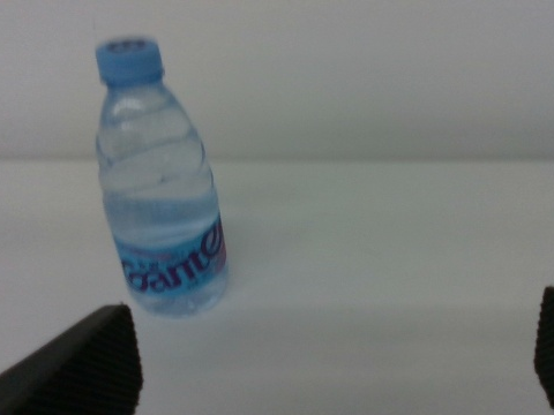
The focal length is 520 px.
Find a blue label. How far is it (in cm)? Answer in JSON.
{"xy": [169, 271], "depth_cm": 32.6}
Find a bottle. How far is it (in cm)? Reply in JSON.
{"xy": [184, 229], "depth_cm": 32.2}
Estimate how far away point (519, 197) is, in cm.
46.9
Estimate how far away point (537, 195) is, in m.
0.470
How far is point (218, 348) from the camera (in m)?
0.324
